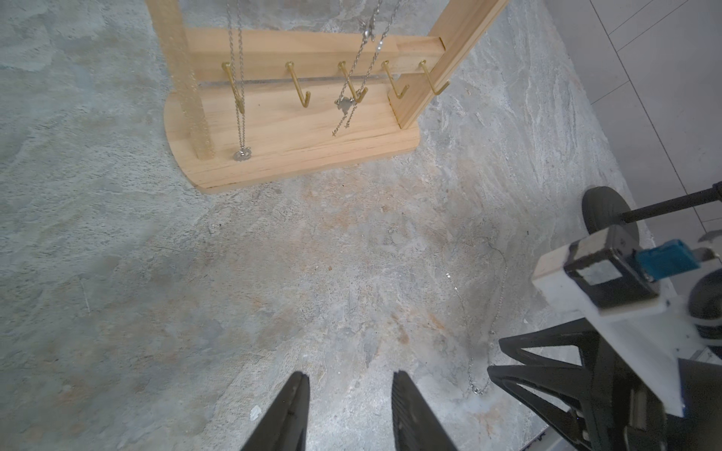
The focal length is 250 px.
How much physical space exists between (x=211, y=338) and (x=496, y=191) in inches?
14.02

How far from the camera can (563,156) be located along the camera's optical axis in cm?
42.1

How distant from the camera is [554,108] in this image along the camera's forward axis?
451 mm

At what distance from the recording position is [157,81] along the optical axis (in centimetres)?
21.3

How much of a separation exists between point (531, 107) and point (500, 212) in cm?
22.5

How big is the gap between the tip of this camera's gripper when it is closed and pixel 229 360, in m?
0.13

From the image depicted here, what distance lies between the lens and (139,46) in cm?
21.4

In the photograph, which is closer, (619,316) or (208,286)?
(619,316)

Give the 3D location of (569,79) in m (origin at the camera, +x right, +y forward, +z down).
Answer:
(0.433, 0.498, -0.290)

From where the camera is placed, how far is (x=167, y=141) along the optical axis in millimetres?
195

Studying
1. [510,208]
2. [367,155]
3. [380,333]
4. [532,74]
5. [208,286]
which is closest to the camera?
[208,286]

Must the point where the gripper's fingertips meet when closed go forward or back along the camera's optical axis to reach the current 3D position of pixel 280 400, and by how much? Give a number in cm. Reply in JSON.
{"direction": "back", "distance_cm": 1.8}

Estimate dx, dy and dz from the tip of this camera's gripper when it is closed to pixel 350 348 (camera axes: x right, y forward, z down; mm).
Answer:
(-1, 120, 40)

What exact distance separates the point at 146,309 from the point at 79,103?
0.15 m

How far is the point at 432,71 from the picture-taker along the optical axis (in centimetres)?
22.8

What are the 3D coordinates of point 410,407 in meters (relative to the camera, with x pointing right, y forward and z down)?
(0.017, 0.072, 0.046)

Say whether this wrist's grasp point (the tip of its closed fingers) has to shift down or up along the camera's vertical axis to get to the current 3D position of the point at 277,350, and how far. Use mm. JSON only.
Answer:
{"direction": "down", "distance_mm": 33}

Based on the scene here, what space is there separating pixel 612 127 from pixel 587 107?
0.08 meters

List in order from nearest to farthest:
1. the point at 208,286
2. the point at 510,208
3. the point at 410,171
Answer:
the point at 208,286 < the point at 410,171 < the point at 510,208

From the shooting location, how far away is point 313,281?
219 millimetres

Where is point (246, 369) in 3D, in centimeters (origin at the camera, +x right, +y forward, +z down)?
(-7.6, 18.6, 9.2)

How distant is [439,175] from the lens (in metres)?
0.30

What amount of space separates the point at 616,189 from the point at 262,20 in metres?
0.62

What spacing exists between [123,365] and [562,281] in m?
0.28

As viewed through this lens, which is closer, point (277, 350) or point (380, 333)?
point (277, 350)

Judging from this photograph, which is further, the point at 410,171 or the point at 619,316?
the point at 410,171

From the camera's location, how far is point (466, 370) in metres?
0.25
